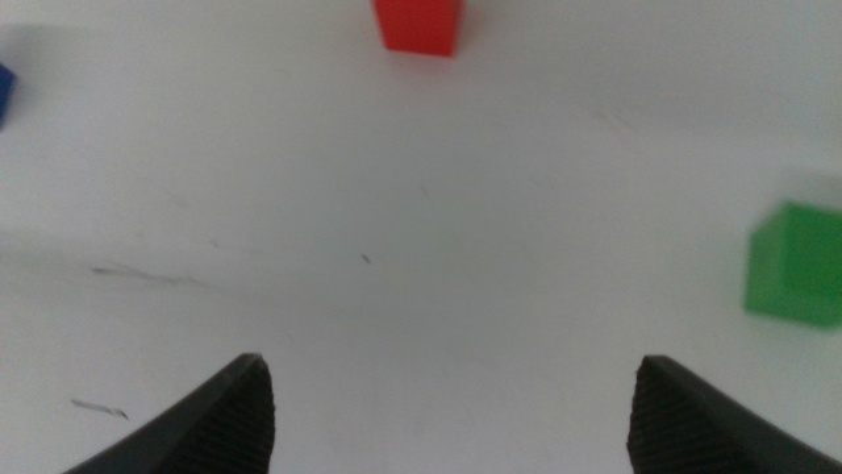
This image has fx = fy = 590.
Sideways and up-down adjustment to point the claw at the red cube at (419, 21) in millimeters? left by 8 mm; up by 71 mm
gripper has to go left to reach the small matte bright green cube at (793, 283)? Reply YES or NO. NO
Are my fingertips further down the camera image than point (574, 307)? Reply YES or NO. YES
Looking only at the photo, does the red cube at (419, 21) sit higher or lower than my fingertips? higher
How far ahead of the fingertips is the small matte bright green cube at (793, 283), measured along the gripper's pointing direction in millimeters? 183 mm
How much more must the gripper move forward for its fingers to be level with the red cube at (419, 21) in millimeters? 332 mm
